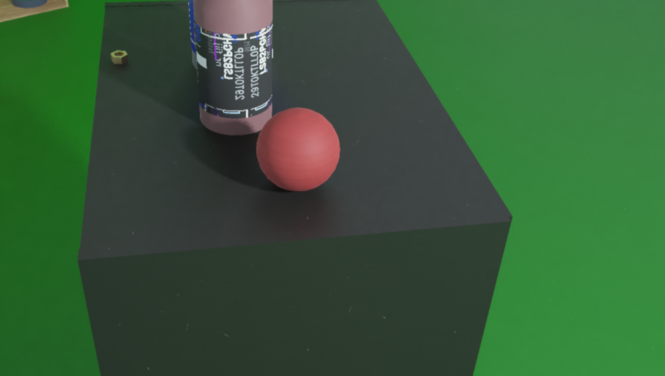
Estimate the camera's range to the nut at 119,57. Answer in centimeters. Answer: 64.9
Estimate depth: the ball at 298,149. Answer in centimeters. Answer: 47.8
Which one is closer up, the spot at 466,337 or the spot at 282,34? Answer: spot at 466,337
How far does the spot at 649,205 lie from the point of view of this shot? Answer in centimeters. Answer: 176.6
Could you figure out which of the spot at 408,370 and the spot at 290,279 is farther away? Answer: spot at 408,370
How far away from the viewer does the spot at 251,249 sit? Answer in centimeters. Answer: 47.0
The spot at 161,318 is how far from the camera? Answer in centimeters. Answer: 48.9
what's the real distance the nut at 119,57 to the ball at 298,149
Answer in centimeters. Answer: 25.3
